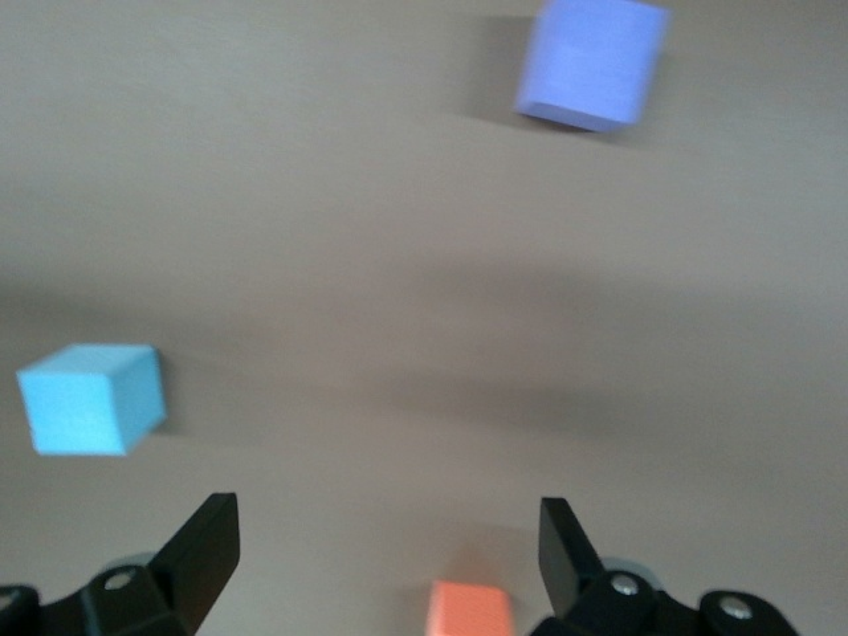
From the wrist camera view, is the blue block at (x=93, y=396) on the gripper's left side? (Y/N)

Y

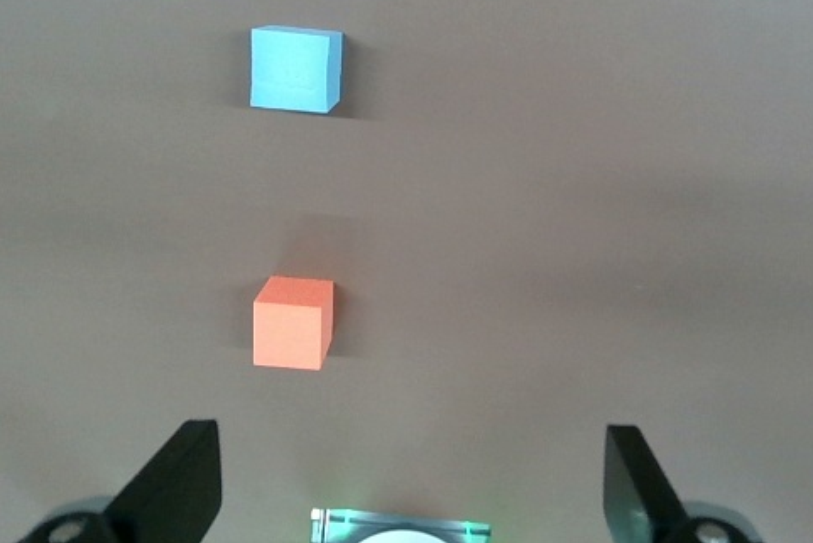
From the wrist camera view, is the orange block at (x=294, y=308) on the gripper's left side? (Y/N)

Y

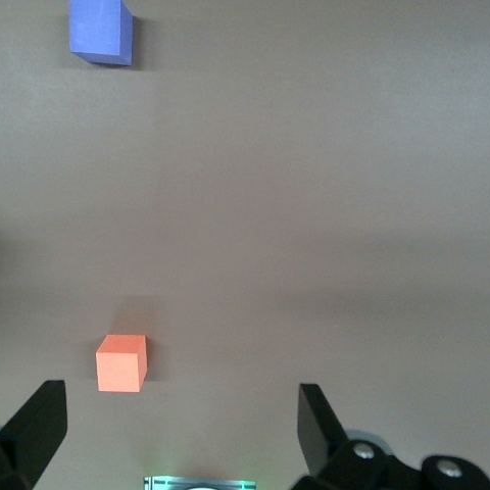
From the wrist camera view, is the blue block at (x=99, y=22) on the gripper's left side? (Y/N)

Y

